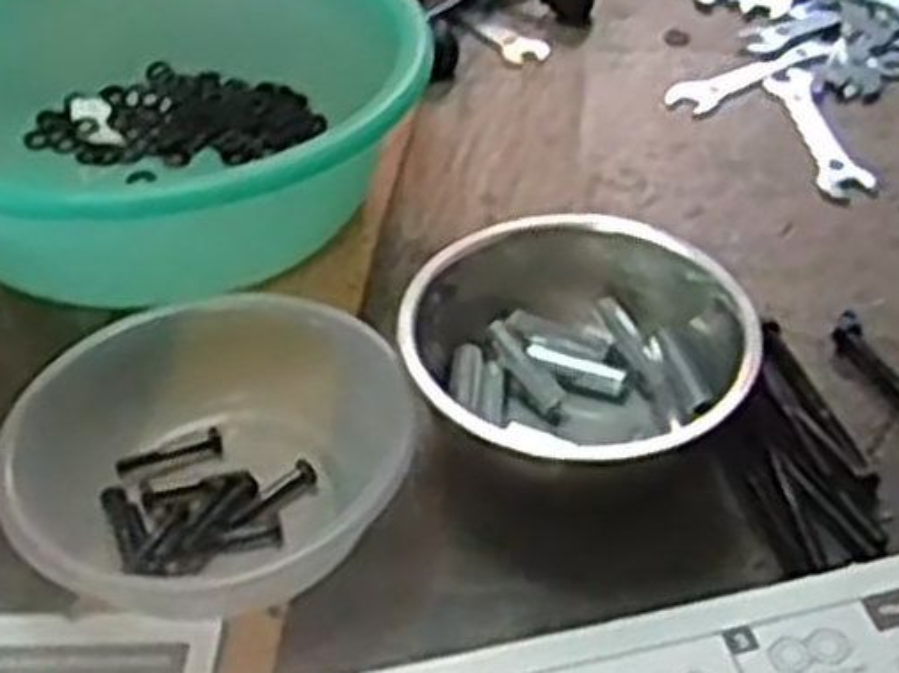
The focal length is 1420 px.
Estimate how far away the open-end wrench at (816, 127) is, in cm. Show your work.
Edges: (772, 75), (849, 199)
Physical size across the line of sight ≈ 9.8 cm
Size in pixels = √((849 − 772)² + (199 − 75)²) = 146 px
Depth = focal length × physical size ÷ size in pixels = 1420 × 9.8 ÷ 146 = 95.3 cm
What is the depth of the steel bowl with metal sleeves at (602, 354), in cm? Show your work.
Edges: (395, 338), (762, 338)
Physical size across the line of sight ≈ 18.3 cm
Size in pixels = 762 − 395 = 367 px
Depth = focal length × physical size ÷ size in pixels = 1420 × 18.3 ÷ 367 = 70.8 cm
